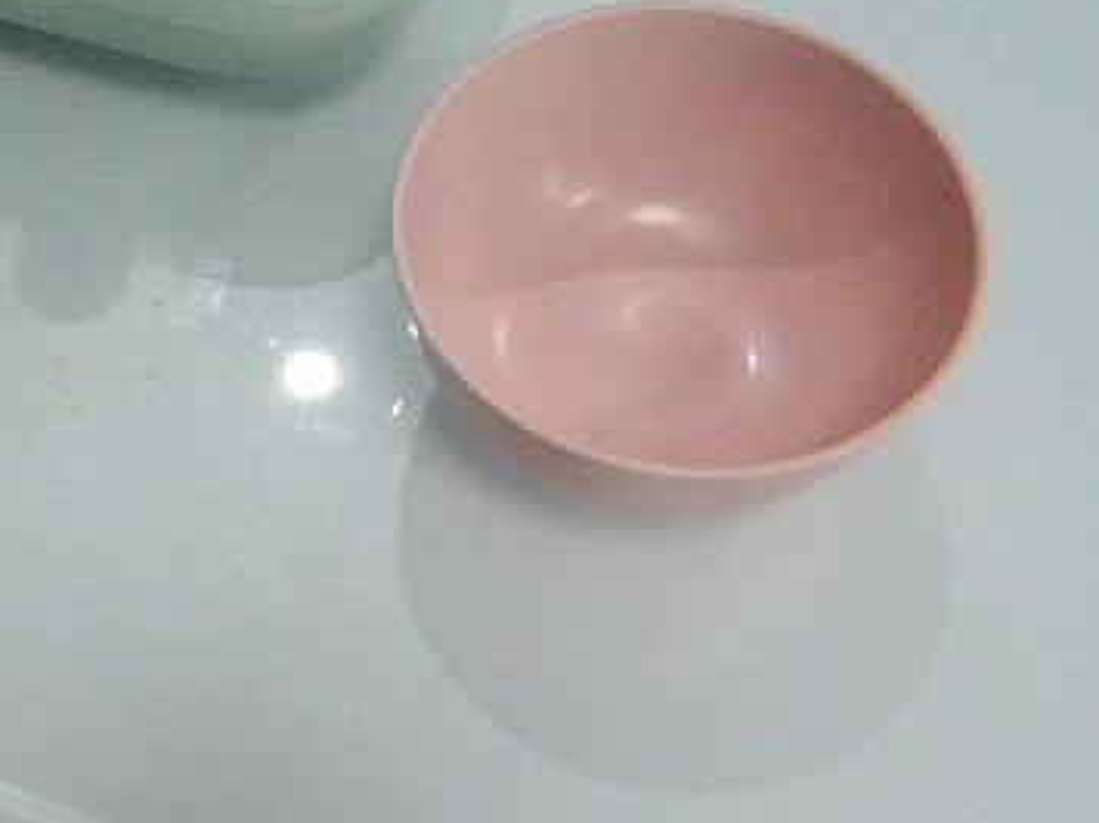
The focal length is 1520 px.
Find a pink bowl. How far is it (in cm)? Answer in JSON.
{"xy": [691, 242], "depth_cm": 39.7}
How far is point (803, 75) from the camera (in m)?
0.370
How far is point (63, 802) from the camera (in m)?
0.353
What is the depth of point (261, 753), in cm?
35.8
